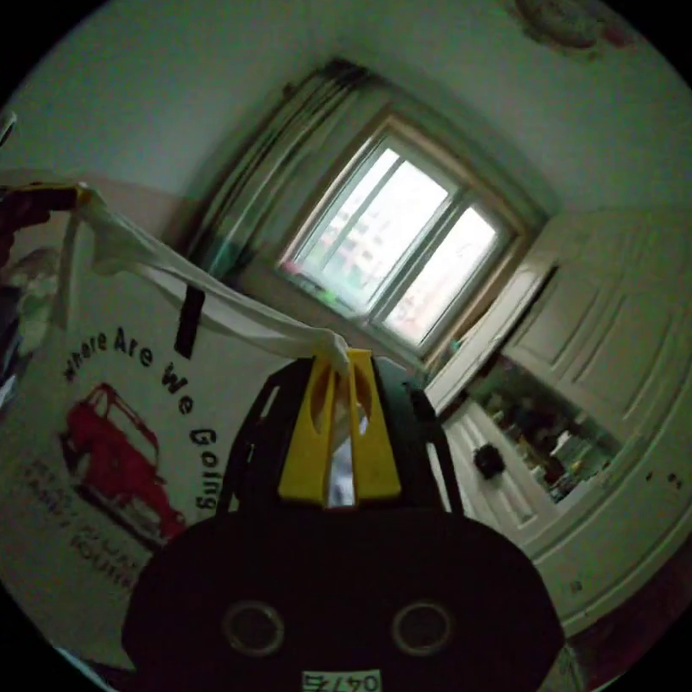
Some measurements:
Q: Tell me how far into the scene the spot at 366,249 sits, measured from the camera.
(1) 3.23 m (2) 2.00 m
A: 2
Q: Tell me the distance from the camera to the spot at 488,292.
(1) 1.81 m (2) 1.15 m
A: 1
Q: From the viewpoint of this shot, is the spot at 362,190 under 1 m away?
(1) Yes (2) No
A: 2
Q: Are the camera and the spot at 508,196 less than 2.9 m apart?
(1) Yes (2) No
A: 1
